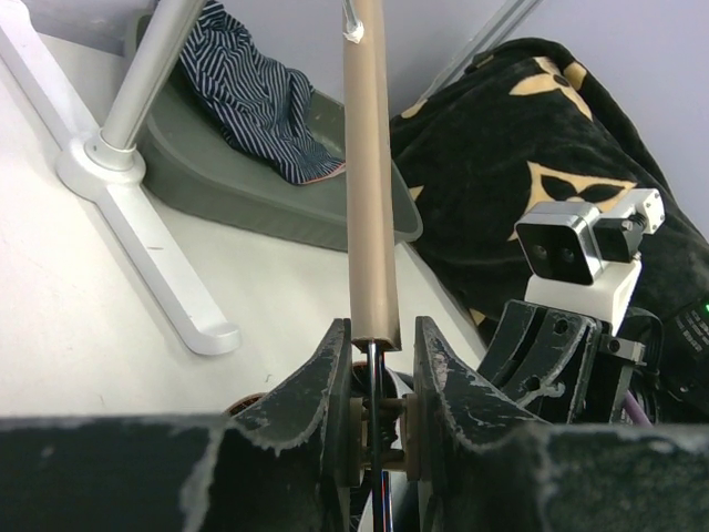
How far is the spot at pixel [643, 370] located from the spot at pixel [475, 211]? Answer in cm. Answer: Just about 38.5 cm.
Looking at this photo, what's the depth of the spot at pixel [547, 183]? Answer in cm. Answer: Its depth is about 58.2 cm.
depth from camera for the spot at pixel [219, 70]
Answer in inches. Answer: Close to 21.3 in.
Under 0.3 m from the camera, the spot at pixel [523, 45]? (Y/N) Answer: N
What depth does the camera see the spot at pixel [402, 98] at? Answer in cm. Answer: 86.7 cm, roughly.
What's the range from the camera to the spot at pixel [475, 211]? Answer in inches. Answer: It's roughly 24.3 in from the lens.
